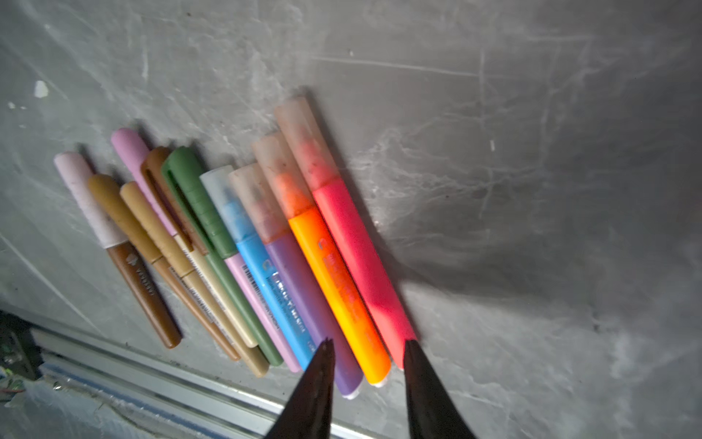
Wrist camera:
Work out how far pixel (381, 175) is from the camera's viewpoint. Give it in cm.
11.2
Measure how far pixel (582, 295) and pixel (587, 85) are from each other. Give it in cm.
7.9
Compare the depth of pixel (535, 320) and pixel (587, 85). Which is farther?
pixel (535, 320)
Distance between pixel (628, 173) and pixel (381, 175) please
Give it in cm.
9.1
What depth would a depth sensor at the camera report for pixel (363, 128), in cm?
10.8
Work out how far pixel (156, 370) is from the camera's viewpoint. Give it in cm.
21.3
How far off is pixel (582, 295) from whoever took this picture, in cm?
10.5
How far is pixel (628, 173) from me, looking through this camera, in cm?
8.9
